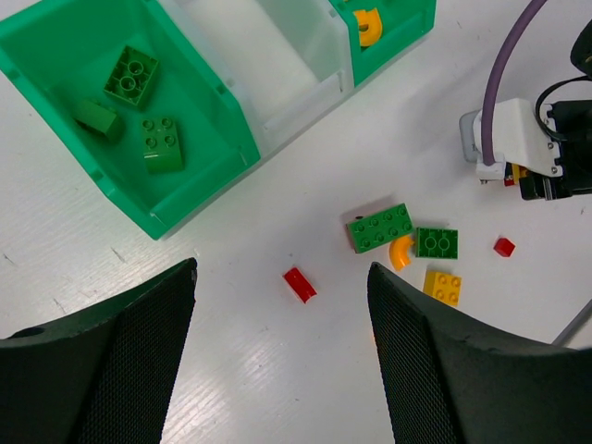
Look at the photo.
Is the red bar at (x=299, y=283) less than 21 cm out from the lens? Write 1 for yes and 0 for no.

0

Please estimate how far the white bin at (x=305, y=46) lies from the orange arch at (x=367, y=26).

roughly 8.5 cm

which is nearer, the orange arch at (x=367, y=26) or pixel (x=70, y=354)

pixel (x=70, y=354)

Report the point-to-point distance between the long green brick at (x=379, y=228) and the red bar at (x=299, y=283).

roughly 9.6 cm

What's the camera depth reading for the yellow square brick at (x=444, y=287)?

roughly 38.0 cm

